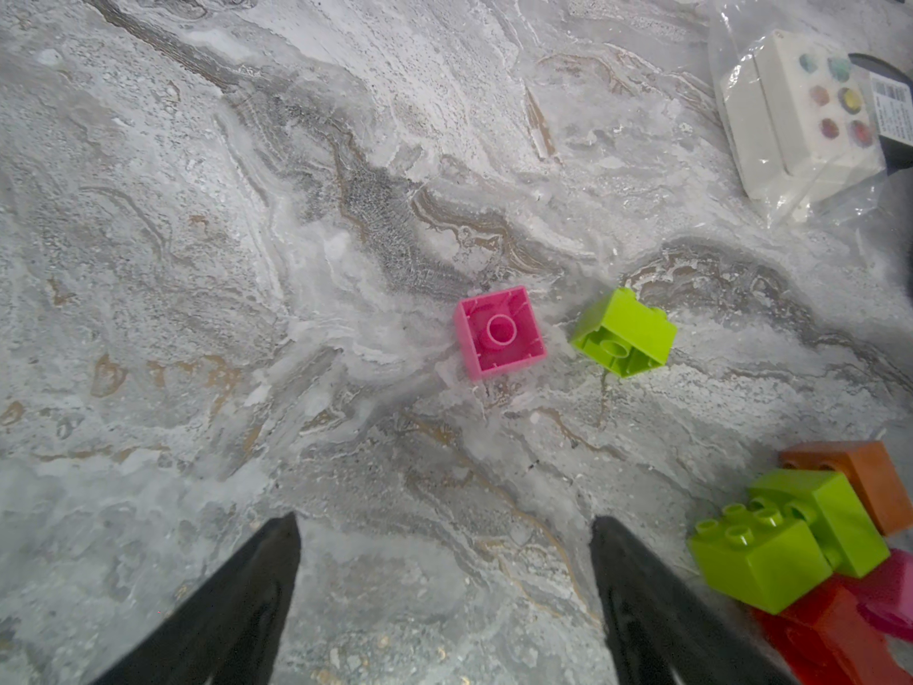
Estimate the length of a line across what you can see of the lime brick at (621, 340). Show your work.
Real size ≈ 3.7 cm
Opposite edges: (604, 367), (645, 305)
Size in pixels = √((645 - 604)² + (367 - 305)²) = 74 px
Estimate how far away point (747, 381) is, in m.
0.202
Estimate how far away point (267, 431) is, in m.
0.162
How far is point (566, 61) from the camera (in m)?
0.252
